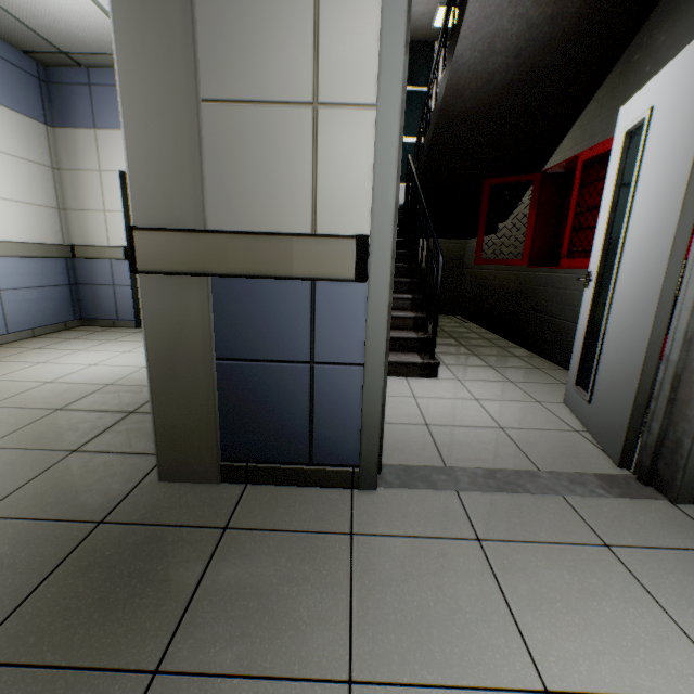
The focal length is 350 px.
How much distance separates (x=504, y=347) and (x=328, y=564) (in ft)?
13.8

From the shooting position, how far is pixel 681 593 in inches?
45.9

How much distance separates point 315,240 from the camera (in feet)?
4.44

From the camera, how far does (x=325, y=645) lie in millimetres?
969

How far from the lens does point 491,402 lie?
276cm

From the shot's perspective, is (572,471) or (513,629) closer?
(513,629)

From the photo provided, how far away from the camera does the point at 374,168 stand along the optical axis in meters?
1.30

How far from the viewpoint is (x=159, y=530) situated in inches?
53.3

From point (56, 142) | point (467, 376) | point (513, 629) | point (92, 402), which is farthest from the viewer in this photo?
point (56, 142)

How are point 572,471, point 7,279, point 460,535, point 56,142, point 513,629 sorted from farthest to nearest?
point 56,142
point 7,279
point 572,471
point 460,535
point 513,629

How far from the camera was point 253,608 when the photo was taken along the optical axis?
106 cm

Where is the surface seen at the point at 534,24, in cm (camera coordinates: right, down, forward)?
(158, -272, 293)

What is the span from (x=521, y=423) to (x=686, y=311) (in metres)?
1.14

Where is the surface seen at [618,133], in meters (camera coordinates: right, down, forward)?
(1.78, -1.39, 2.27)

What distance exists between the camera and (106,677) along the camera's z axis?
2.88 ft

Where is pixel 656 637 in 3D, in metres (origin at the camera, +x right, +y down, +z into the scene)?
(0.91, 0.86, 1.02)

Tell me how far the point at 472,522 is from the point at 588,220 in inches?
134

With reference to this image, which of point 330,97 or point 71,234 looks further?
point 71,234

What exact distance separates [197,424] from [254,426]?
9.9 inches

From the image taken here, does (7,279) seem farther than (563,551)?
Yes

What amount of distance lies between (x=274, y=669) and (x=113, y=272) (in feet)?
17.8

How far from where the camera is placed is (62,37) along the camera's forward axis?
3736 millimetres

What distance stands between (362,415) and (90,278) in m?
5.21
